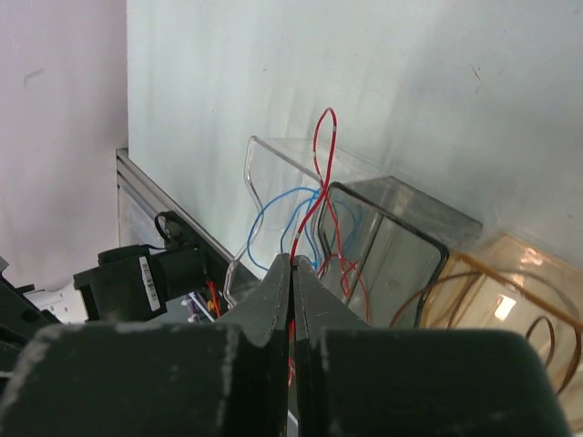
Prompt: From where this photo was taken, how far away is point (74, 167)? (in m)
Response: Close to 0.606 m.

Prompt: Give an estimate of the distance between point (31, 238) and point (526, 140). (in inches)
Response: 28.7 in or so.

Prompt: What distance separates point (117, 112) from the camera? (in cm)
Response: The depth is 60.6 cm.

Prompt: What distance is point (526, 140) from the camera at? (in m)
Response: I'd say 0.193 m.

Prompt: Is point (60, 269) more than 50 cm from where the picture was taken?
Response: Yes.

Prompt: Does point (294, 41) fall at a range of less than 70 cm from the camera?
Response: Yes.

